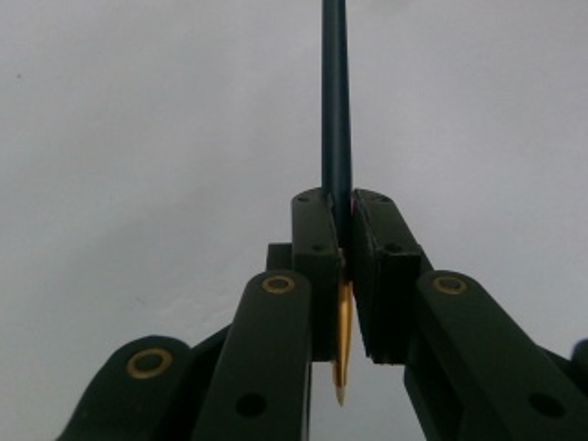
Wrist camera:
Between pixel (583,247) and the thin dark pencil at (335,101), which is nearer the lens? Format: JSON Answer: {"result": "thin dark pencil at (335,101)"}
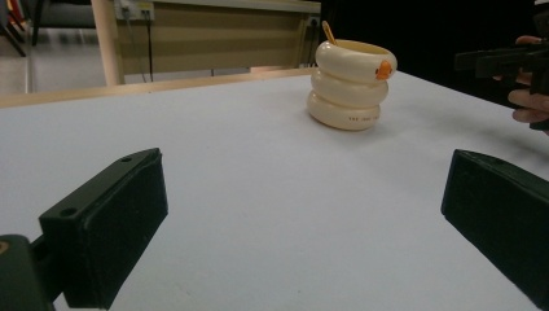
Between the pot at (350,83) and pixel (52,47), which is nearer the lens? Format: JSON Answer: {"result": "pot at (350,83)"}
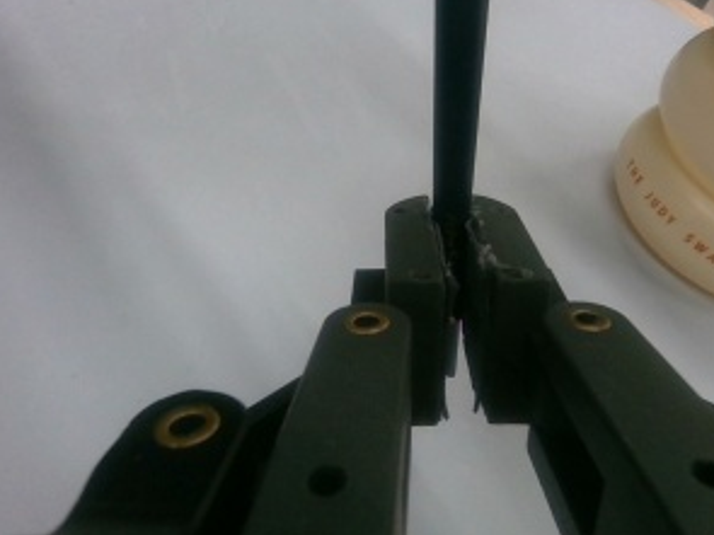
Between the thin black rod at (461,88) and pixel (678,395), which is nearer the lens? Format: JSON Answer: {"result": "pixel (678,395)"}
